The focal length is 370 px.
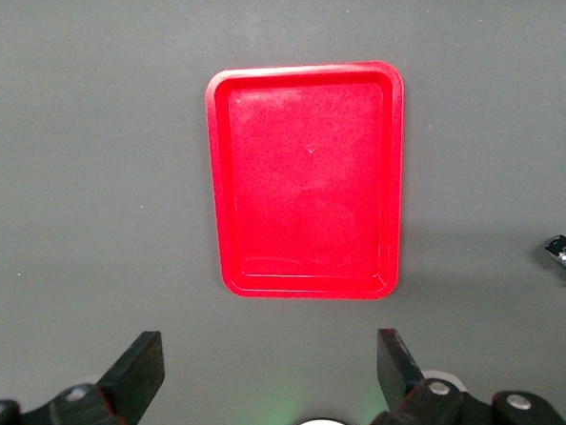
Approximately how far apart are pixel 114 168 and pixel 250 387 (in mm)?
437

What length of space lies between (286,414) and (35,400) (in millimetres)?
499

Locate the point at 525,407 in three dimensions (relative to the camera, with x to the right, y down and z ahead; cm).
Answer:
(6.2, 5.0, 9.1)

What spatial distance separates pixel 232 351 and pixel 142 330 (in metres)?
0.166

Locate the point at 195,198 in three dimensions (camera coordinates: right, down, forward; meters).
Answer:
(-0.135, -0.021, 0.580)

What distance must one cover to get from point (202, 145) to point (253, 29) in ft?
0.585

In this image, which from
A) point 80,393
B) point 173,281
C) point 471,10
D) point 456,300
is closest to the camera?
point 80,393

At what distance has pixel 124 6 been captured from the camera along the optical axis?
1.721ft

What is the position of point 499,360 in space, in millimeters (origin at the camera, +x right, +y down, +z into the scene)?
(345, 236, 571)

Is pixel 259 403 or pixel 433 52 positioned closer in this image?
pixel 433 52

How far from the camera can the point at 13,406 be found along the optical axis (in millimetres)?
102

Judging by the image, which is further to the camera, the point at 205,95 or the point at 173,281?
the point at 173,281

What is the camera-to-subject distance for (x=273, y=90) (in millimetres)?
520

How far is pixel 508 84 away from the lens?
474 millimetres

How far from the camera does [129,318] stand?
65.4 cm

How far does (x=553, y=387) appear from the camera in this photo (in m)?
0.568

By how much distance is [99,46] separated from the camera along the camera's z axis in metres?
0.544

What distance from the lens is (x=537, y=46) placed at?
0.459 metres

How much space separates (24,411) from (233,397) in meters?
0.441

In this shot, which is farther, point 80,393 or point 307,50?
point 307,50

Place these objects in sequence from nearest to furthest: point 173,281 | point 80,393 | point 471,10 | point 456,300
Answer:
point 80,393, point 471,10, point 456,300, point 173,281

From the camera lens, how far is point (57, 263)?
0.647m

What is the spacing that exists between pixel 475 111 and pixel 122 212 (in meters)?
0.550
